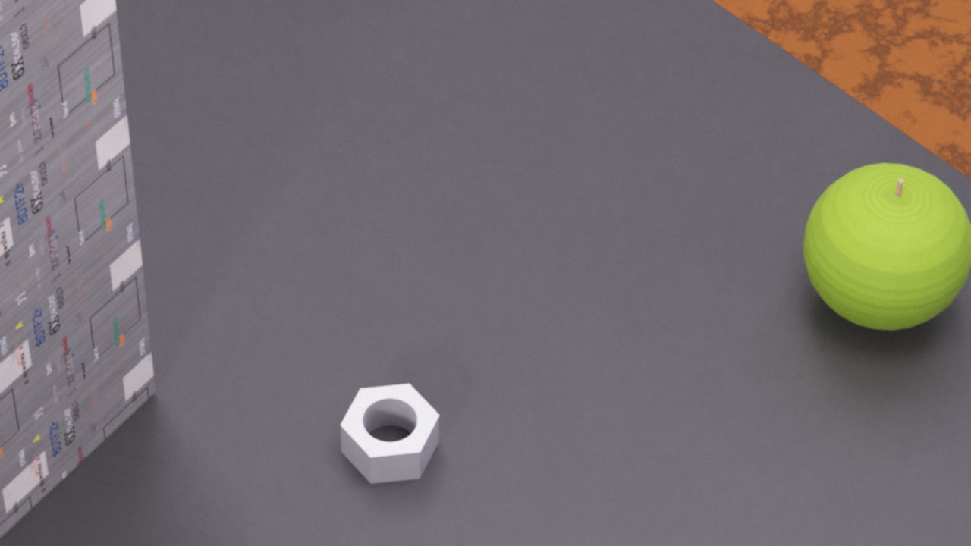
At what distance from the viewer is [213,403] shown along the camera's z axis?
1374mm

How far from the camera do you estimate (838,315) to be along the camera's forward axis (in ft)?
4.642

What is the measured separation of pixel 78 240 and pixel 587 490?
26.1cm

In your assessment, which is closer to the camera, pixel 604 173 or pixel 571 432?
pixel 571 432

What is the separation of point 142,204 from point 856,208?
34.5 centimetres

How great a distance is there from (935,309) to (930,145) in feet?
4.379

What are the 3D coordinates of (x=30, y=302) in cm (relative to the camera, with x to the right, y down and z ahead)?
(-18.9, 1.2, 124.3)

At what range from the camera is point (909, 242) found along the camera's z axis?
1358 millimetres

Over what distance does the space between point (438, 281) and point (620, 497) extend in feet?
0.491

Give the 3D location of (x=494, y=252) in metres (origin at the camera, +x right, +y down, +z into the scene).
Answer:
(0.004, -0.010, 1.436)

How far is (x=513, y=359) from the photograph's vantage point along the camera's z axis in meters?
1.394

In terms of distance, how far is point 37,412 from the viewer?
129.4cm

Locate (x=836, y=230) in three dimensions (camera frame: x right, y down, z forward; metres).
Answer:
(0.160, -0.019, 1.369)

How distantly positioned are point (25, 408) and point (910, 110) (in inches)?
61.58

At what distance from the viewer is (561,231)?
4.740ft

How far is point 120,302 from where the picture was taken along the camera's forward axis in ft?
4.286

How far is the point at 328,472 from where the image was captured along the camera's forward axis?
4.429 feet

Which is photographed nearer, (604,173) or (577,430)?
(577,430)

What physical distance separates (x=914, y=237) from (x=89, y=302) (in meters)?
0.372

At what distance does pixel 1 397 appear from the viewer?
1262 mm
